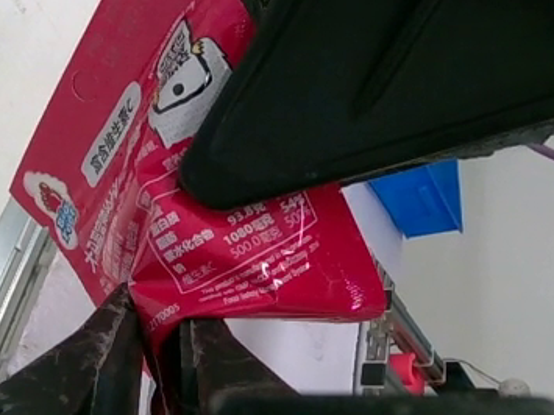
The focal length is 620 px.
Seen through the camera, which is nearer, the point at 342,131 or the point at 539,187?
the point at 342,131

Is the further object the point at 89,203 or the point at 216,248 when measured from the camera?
the point at 89,203

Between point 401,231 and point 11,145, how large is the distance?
736 millimetres

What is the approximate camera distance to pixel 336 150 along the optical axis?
0.115 m

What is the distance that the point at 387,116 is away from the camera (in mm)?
114

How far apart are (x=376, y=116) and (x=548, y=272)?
2178 millimetres

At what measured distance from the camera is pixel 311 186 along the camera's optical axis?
0.118 metres

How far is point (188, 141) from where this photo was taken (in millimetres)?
123

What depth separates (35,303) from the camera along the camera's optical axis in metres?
0.354

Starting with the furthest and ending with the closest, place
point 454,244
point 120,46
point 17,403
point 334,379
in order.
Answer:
point 454,244
point 334,379
point 120,46
point 17,403

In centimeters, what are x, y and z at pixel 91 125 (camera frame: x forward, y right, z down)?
(14.9, -4.6, -2.1)

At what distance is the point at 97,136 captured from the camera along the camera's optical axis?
14.8 cm

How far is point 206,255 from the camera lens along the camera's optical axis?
0.381 ft

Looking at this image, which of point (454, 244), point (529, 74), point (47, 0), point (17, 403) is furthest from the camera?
point (454, 244)

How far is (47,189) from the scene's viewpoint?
0.162 m

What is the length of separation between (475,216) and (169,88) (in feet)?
7.326

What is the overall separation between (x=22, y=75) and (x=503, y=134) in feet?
1.121

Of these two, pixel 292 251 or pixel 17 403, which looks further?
pixel 292 251

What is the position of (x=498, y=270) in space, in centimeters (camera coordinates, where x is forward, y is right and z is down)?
(212.6, 71.8, 21.0)

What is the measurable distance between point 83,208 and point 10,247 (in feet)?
0.754

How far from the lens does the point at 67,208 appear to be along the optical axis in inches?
6.19

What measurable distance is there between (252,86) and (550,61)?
50 mm

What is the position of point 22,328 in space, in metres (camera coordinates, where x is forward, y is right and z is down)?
(0.344, -0.150, 0.072)
